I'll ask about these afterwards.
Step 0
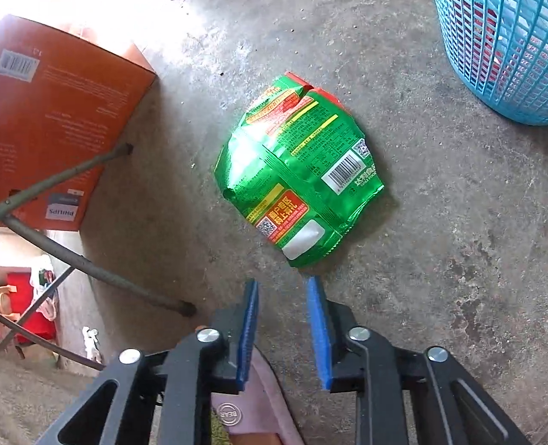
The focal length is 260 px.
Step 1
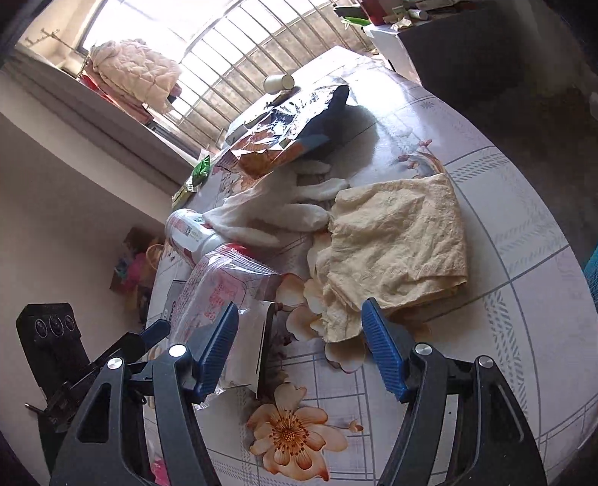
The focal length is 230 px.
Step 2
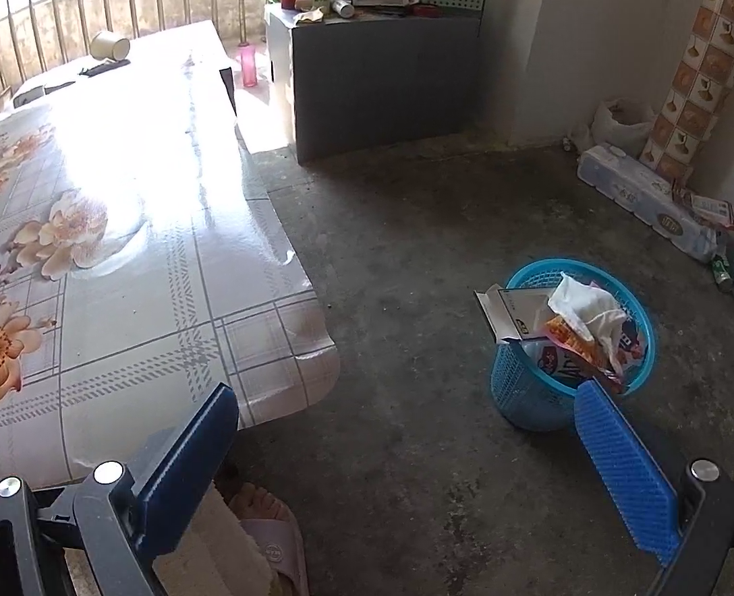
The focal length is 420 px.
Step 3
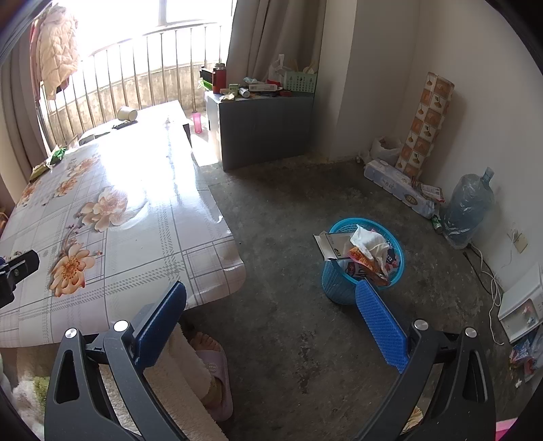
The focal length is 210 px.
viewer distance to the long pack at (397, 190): 106.9 centimetres
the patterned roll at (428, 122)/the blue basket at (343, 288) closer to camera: the blue basket
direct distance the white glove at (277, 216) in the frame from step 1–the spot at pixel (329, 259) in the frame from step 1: 8.6 centimetres
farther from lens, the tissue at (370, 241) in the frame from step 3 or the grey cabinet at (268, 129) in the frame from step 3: the grey cabinet
